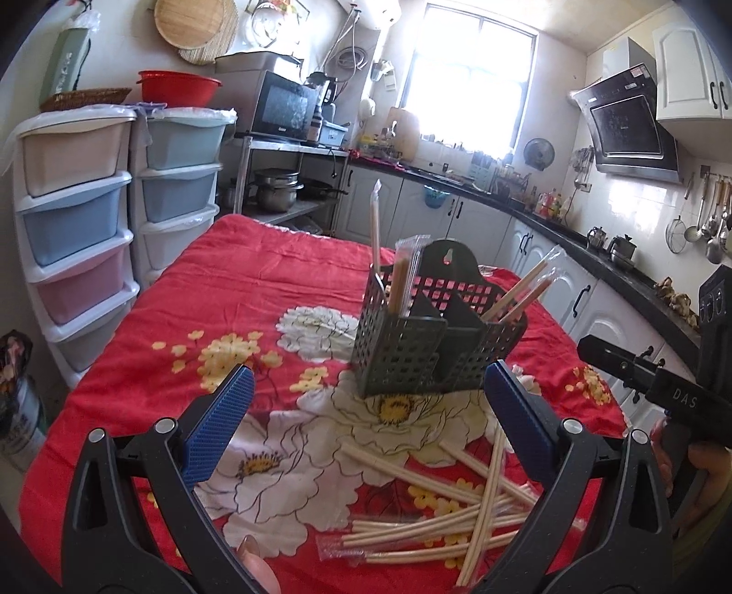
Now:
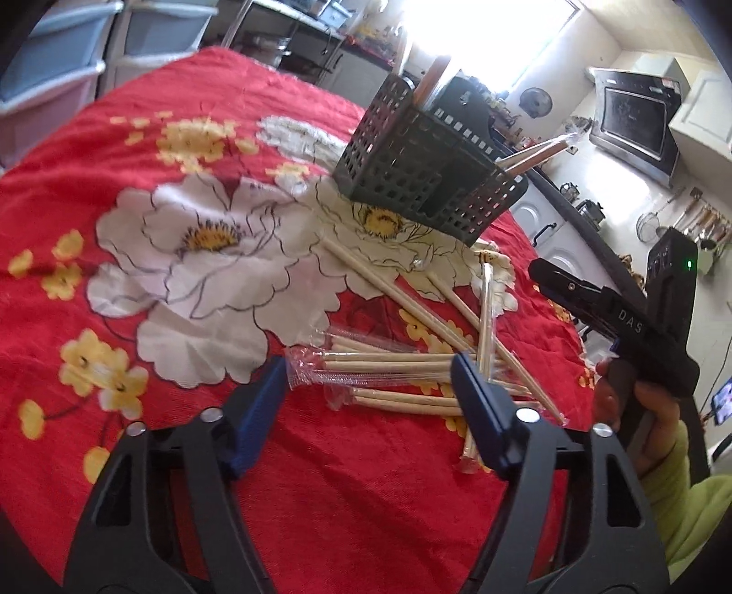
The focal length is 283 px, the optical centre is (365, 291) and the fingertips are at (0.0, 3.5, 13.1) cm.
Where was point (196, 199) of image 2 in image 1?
[241, 437]
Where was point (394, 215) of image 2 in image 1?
[405, 398]
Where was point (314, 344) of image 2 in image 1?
[340, 527]
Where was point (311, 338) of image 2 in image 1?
[337, 524]
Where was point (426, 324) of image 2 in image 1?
[434, 491]
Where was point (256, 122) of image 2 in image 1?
[276, 325]
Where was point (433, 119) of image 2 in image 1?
[415, 314]
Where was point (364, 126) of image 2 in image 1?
[363, 324]
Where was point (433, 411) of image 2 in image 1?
[431, 559]
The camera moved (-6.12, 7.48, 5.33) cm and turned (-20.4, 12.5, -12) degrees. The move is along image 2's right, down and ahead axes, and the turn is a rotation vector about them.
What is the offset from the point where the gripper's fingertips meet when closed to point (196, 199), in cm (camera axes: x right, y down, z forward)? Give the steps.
Same point in image 1: (241, 437)
Lens distortion: too large to triangulate
Depth by eye ≈ 13.7 cm
Right of the camera ≈ -9.9 cm
Down from the camera ≈ -5.3 cm
From the fingertips = (right, down, depth) - fingertips = (-9.9, -5.3, 13.7) - (0.0, 3.5, 13.1) = (-9.9, -8.8, 0.6) cm
Would closing now pinch that exact spot? no
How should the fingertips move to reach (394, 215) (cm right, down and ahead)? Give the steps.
Same point in image 1: (405, 398)
Lens distortion: too large to triangulate
Depth by eye ≈ 24.6 cm
Right of the camera ≈ 2.6 cm
Down from the camera ≈ -6.8 cm
From the fingertips = (right, down, depth) - fingertips = (2.6, -6.8, 24.6) - (0.0, 3.5, 13.1) = (2.6, -10.3, 11.5) cm
Would closing now pinch that exact spot? no
